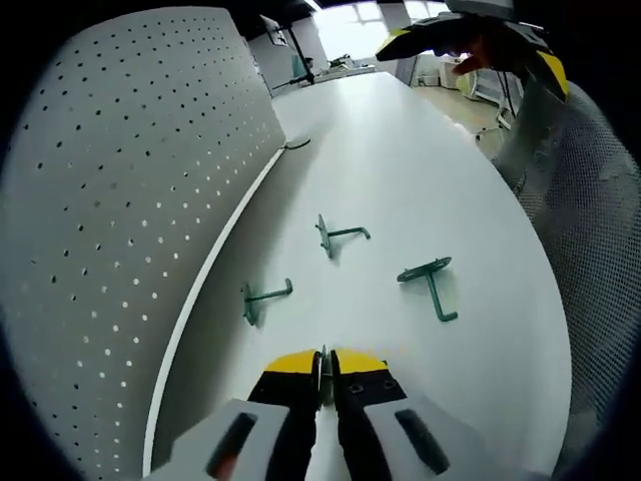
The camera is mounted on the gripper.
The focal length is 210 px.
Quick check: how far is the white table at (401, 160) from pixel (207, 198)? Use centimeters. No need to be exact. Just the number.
26
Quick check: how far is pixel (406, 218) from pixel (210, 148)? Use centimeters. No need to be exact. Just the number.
25
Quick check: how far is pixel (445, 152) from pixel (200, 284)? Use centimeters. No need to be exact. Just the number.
37
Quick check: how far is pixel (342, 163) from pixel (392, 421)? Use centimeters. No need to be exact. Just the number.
31
